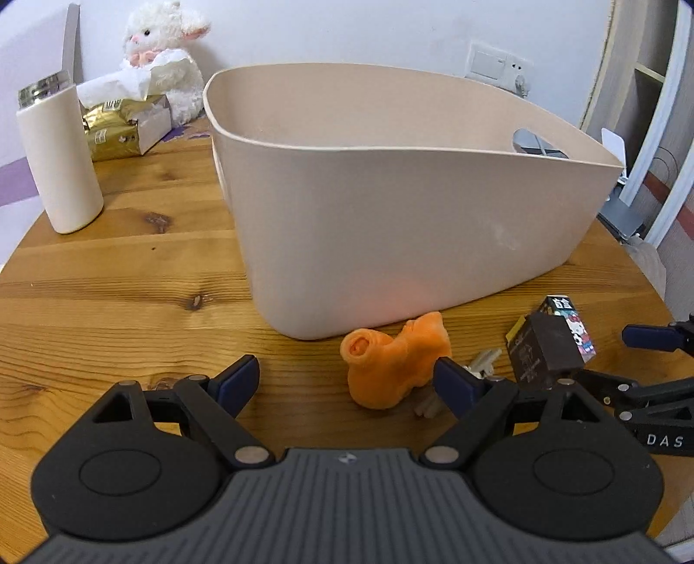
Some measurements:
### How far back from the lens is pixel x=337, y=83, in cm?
25.2 centimetres

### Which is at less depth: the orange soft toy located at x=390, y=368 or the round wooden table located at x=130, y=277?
The orange soft toy

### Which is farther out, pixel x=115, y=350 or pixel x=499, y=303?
Pixel x=499, y=303

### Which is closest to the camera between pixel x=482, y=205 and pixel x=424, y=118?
Pixel x=482, y=205

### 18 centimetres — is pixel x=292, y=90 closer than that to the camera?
No

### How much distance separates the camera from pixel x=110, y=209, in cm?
25.7 centimetres

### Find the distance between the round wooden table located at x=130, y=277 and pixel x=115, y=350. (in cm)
6.4 centimetres

